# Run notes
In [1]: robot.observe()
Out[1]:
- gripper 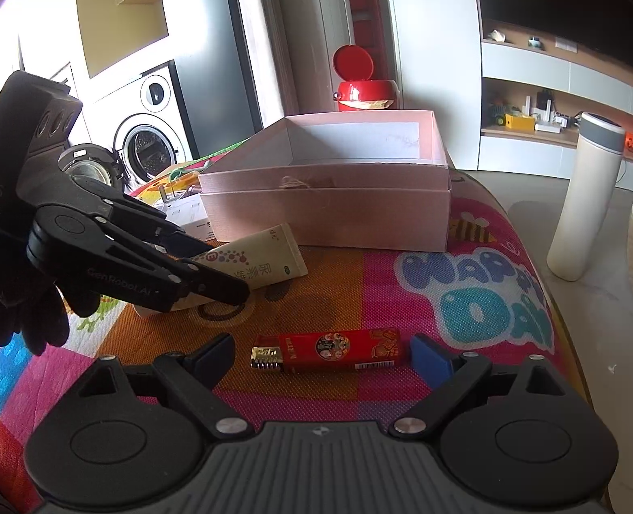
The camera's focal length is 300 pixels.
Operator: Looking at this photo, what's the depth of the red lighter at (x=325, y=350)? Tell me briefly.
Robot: 6 in or so.
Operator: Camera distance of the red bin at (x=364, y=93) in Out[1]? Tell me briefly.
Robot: The depth is 42 in.
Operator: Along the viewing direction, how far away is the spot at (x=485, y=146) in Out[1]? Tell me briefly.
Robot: Estimated at 58 in.
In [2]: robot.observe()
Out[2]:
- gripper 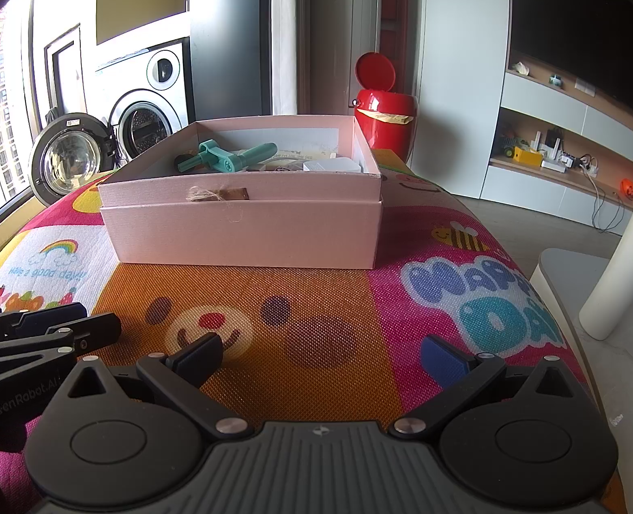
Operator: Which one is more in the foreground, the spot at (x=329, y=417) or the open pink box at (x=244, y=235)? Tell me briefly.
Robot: Looks like the spot at (x=329, y=417).
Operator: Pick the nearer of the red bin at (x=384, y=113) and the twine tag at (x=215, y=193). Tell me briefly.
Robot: It's the twine tag.
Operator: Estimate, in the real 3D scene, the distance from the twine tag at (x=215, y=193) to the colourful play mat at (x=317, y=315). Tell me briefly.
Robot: About 4 in apart.
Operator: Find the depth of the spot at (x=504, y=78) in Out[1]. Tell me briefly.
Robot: The spot at (x=504, y=78) in Out[1] sits about 47 in away.
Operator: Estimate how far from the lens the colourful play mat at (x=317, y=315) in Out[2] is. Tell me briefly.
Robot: 7 in from the camera.
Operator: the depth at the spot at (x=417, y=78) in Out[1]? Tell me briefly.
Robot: It's about 52 in away.
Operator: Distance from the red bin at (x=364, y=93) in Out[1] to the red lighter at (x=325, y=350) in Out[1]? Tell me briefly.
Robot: It comes to 46 in.
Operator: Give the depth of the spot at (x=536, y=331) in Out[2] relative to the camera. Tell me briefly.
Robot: It's roughly 6 in from the lens.
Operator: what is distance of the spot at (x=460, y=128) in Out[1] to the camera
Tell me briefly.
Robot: 57 in.
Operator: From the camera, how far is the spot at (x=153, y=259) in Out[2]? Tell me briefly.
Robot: Somewhere near 8 in.
